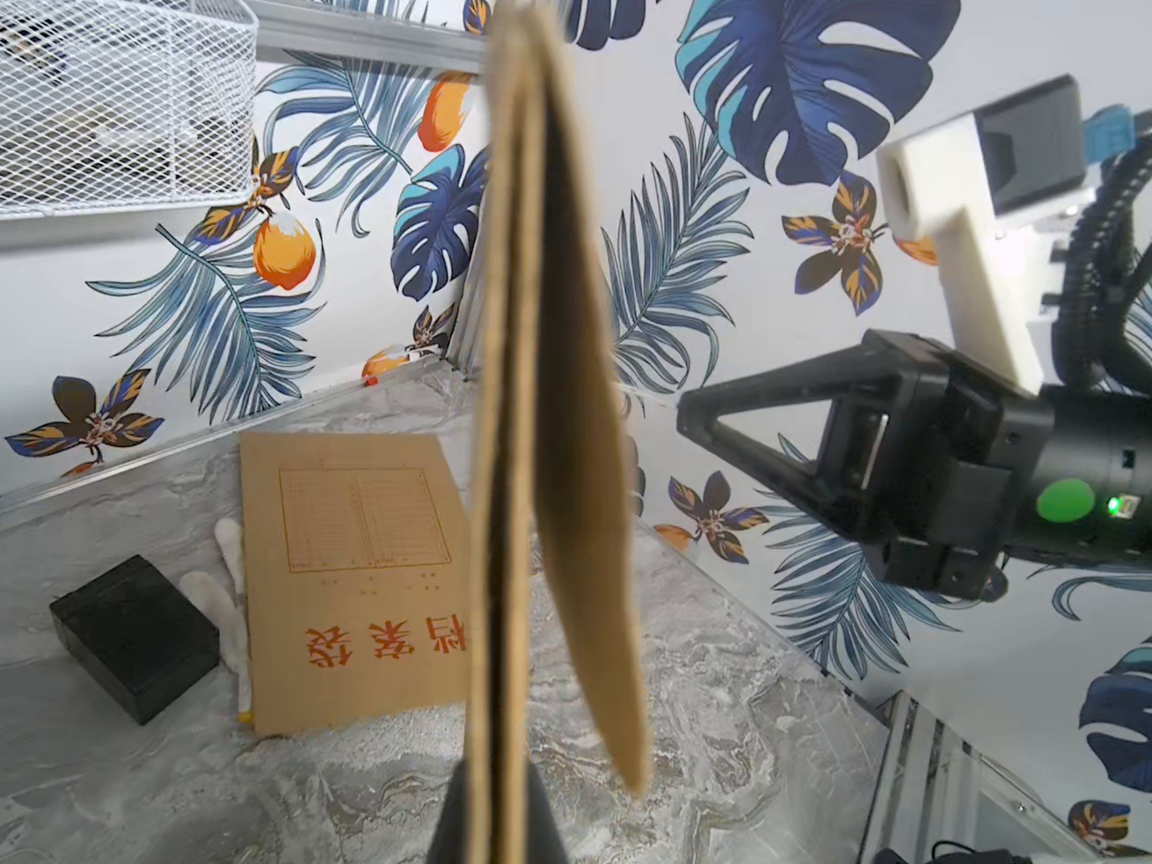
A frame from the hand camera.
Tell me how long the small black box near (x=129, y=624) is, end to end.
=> 10.8 centimetres
